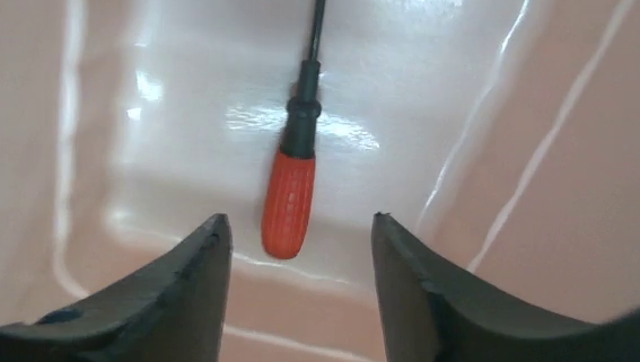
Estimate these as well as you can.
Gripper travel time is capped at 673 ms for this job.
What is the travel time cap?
673 ms
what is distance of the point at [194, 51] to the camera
Maybe 215 mm.
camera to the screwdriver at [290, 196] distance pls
Somewhere near 238 mm.
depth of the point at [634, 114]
Depth: 155 mm.
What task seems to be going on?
Reaching to pick up a tool
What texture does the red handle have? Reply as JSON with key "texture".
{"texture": "ridged lengthwise"}
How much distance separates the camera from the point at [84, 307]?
Somewhere near 81 mm.
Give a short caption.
Screwdriver in a shiny container
